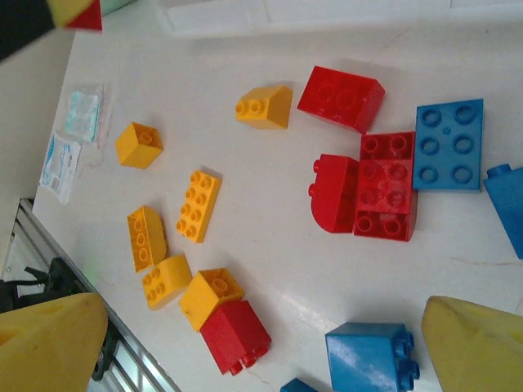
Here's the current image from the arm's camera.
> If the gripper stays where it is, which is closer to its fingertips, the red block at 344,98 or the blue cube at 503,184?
the blue cube
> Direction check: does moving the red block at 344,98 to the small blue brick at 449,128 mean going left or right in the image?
right
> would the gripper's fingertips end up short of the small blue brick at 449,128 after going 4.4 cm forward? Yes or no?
yes
